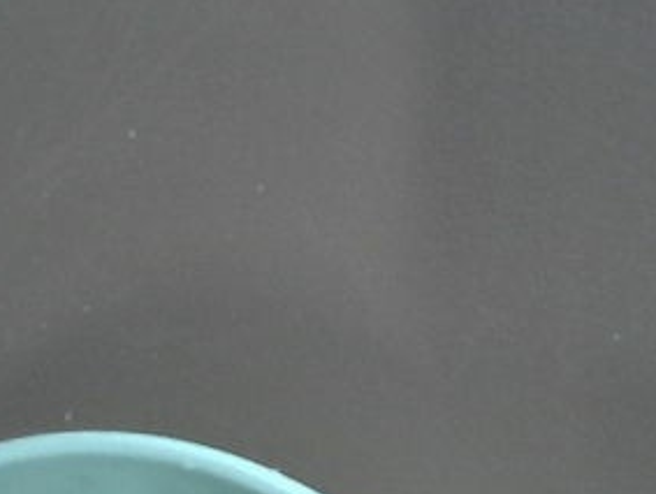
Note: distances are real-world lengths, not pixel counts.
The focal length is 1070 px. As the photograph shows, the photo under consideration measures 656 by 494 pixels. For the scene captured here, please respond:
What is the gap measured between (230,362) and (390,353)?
3.1cm

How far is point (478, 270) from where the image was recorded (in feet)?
0.636

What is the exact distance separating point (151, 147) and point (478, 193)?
0.066 metres

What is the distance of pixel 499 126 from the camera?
196 millimetres

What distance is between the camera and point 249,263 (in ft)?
0.680

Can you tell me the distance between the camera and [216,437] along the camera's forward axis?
20.4 centimetres

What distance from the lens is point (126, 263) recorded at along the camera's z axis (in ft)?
0.704

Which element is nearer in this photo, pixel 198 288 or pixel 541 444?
pixel 541 444

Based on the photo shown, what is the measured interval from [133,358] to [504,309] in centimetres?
7.3

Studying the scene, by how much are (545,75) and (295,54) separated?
0.048 m

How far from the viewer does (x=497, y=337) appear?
191 millimetres

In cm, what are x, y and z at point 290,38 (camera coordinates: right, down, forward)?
(-0.7, -3.9, 21.1)

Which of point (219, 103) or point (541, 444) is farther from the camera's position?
point (219, 103)

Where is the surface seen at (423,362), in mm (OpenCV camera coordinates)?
(17, 21, 194)

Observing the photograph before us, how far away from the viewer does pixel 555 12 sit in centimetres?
19.6

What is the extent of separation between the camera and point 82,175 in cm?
22.0

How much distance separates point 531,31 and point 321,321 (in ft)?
0.215

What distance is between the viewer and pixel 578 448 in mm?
184

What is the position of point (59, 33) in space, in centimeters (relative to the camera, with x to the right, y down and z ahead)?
(-5.3, -4.2, 22.6)

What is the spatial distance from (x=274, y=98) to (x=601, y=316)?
2.94 inches
